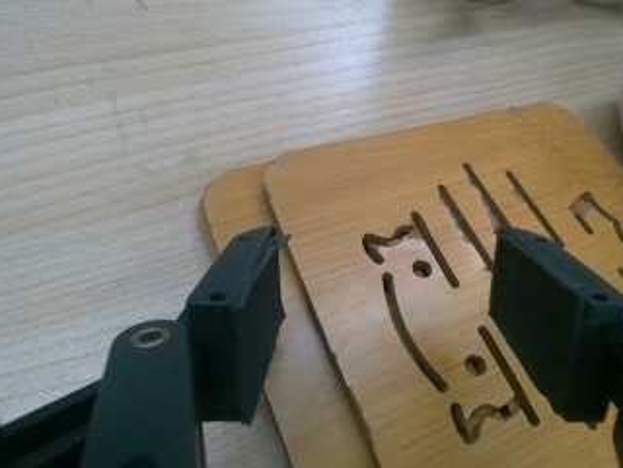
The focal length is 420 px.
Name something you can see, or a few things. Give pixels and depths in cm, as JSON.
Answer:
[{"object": "stacked bamboo coasters", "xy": [476, 283], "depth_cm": 12.9}]

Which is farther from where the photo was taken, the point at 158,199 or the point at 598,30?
the point at 598,30

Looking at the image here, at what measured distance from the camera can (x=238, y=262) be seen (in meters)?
0.083

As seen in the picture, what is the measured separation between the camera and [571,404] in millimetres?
65

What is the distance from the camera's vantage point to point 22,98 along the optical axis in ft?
0.532

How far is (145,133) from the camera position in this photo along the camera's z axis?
0.524ft

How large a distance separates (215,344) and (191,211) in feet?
0.267

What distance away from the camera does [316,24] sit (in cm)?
20.7

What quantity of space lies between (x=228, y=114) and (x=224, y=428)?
0.114 metres

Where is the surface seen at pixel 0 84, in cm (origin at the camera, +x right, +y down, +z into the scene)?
(-11.4, -5.5, 16.5)

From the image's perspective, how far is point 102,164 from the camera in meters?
0.151

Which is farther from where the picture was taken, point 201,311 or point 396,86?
point 396,86

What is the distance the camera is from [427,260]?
0.432 ft

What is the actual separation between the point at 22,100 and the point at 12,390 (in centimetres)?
10.5

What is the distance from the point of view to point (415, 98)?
0.187 meters

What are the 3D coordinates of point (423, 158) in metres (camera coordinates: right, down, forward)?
(0.041, -0.028, 0.153)

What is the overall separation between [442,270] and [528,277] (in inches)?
2.15

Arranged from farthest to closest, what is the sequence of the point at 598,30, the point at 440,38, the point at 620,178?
the point at 598,30 > the point at 440,38 > the point at 620,178
